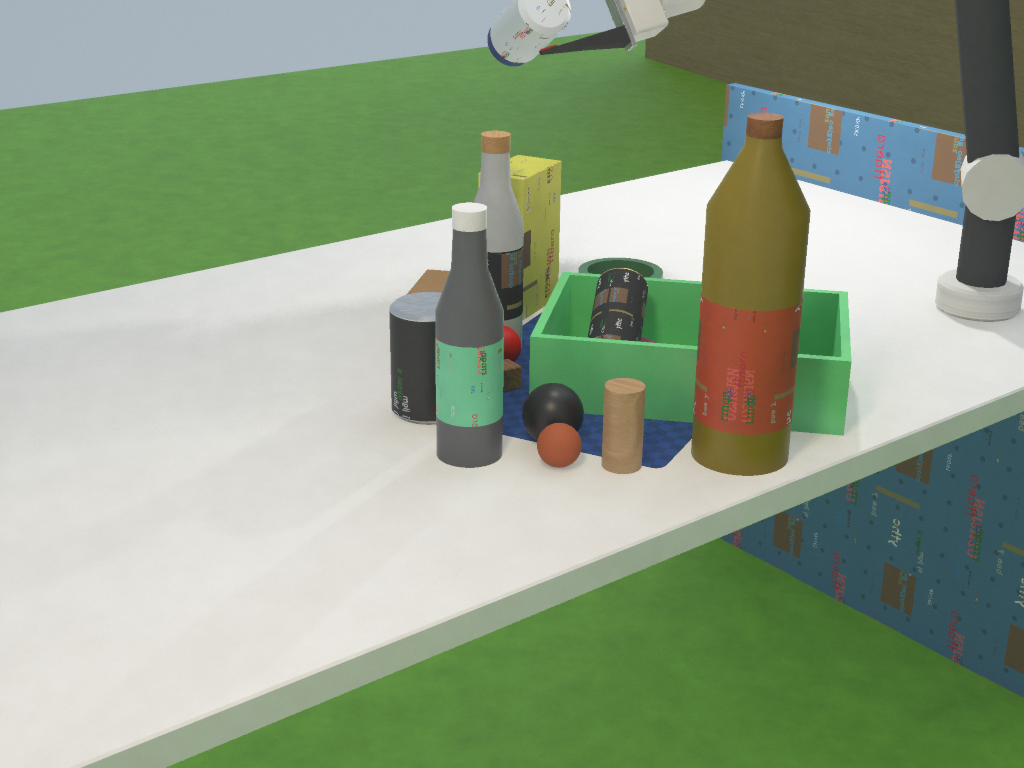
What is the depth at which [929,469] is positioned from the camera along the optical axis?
219.9cm

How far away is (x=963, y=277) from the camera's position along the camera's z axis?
67.52 inches

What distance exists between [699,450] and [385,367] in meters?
0.37

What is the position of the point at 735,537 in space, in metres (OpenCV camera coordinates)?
(0.381, 0.262, 2.564)

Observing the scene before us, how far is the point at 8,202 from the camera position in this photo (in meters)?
4.47

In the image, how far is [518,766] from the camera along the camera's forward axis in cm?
200.3

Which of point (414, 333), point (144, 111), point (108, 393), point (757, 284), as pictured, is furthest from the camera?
point (144, 111)

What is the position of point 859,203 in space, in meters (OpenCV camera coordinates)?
(0.497, -0.258, 2.151)

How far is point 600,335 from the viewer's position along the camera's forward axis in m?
1.48

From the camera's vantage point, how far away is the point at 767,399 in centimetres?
130.4

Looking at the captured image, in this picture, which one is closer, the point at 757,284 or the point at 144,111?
the point at 757,284

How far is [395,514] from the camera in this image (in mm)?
1255

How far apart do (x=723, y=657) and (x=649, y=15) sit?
0.98 meters

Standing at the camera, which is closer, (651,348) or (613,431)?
(613,431)

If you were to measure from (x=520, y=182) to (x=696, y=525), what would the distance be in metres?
0.52

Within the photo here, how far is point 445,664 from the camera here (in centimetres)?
222.6

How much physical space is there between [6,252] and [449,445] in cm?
301.6

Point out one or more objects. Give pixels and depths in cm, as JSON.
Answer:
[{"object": "bottle", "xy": [750, 308], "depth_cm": 127.0}]
